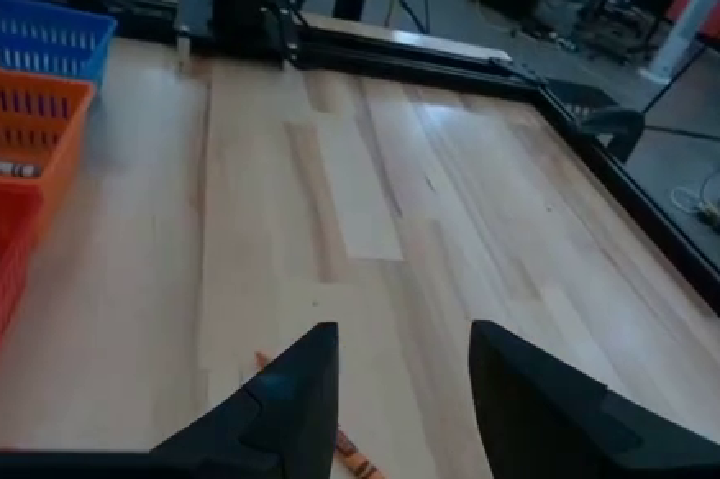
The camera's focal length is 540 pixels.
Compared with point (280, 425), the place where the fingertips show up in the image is higher.
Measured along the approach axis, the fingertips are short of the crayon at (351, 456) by 0.101 m.
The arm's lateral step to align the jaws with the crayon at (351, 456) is 0.010 m left.
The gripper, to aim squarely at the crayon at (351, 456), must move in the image down.
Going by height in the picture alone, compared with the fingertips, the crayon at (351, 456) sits lower.
